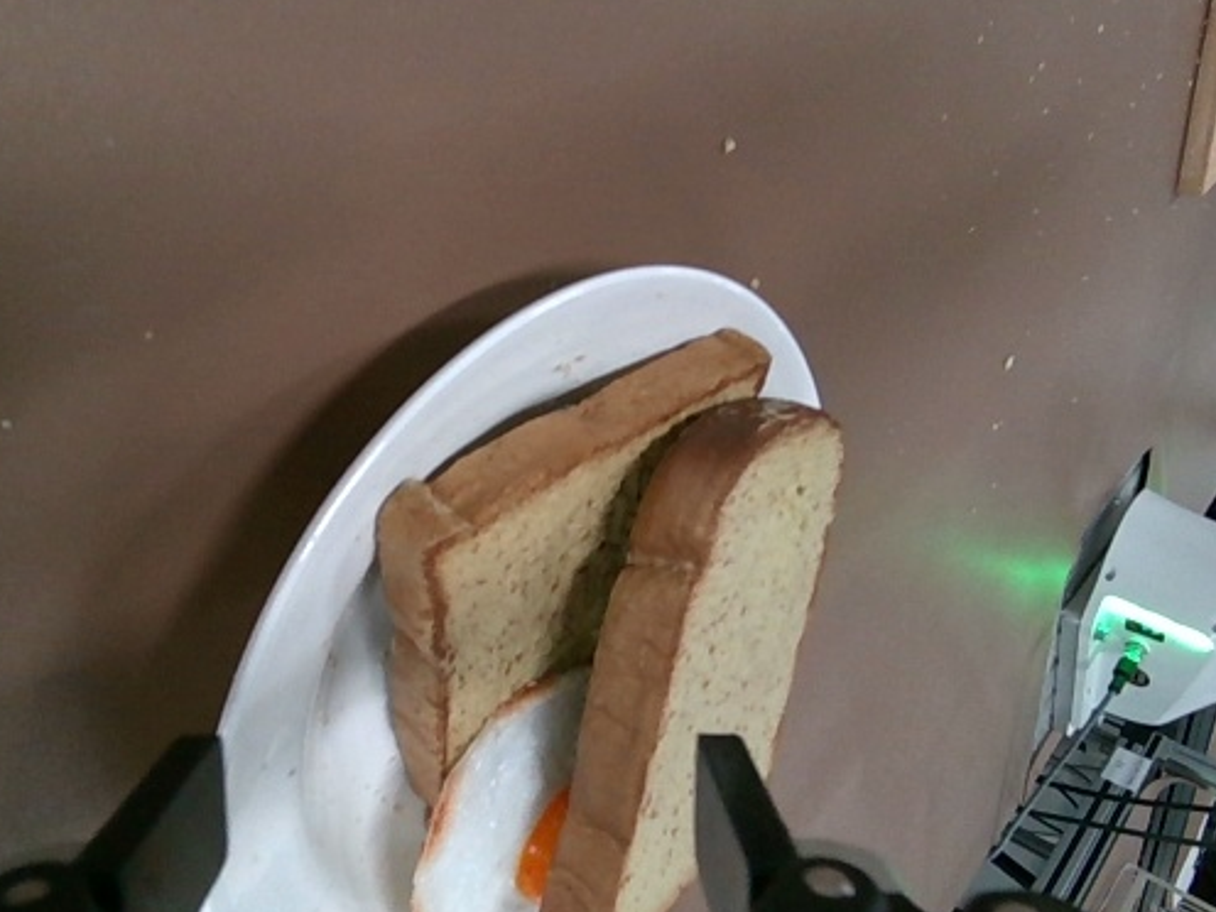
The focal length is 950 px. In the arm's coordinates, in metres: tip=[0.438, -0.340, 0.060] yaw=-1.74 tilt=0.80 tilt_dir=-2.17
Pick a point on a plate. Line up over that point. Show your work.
Plate: pixel (307, 900)
Spot straight below the gripper: (322, 656)
Gap right in the picture ≈ -0.011 m
Gap up in the picture ≈ -0.061 m
Picture right, in the arm's axes = (cos(yaw), sin(yaw)) = (cos(-1.74), sin(-1.74)) = (-0.168, -0.986)
Picture up, in the arm's axes = (-sin(yaw), cos(yaw)) = (0.986, -0.168)
Move = gap right · picture right + gap up · picture up = -0.011 · (-0.168, -0.986) + (-0.061) · (0.986, -0.168) = (-0.058, 0.021) m
Target = tip + move = (0.438, -0.340) + (-0.058, 0.021) = (0.380, -0.319) m
Length of the move = √((-0.058)² + 0.021²) = 0.062 m
Lined up to begin with (within 0.02 m)? 0.062 ≥ 0.02, so no
